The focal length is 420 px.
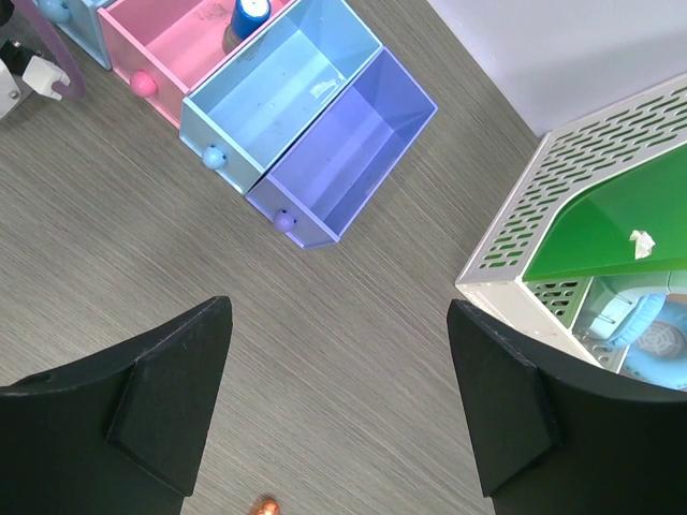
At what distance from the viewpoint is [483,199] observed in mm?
490

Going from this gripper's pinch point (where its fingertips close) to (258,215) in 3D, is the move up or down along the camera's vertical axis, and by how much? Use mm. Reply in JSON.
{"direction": "up", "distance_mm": 56}

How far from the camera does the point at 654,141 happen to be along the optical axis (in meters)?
0.374

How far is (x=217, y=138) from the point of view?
0.306 metres

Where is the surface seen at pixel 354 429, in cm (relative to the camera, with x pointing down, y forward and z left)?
(16.4, 39.8, -0.9)

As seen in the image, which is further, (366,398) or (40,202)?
(366,398)

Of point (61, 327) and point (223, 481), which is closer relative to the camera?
point (61, 327)

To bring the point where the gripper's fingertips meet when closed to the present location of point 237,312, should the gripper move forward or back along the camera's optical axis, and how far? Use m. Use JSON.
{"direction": "forward", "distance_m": 0.215}

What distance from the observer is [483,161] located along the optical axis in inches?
19.50

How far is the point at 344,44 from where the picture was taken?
38.4cm

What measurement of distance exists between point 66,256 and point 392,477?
0.350 metres

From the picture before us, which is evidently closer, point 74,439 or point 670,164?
point 74,439

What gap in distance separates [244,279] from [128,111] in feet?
0.552

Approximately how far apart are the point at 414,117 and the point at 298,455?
33.2cm

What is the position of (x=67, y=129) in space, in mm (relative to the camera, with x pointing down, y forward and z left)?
(-99, 323, 216)

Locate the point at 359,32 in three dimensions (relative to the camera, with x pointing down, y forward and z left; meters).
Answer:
(-0.195, 0.362, -0.012)

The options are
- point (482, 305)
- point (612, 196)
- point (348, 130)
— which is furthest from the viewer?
point (482, 305)

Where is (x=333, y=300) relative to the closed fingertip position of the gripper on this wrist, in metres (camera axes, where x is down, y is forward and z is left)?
(0.024, 0.252, 0.009)

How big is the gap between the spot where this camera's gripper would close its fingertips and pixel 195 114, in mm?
211

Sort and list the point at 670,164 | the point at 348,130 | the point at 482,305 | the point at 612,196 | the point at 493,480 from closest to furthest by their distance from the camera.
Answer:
the point at 493,480 < the point at 670,164 < the point at 612,196 < the point at 348,130 < the point at 482,305

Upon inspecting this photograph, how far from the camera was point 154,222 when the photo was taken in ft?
1.125

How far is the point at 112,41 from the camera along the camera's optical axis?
11.59 inches

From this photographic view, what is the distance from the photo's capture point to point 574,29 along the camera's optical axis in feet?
1.408

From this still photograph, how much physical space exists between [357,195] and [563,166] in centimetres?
25.1

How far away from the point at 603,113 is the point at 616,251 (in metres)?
0.242

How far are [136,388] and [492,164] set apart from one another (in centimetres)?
49.0

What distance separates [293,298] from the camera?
1.265 feet
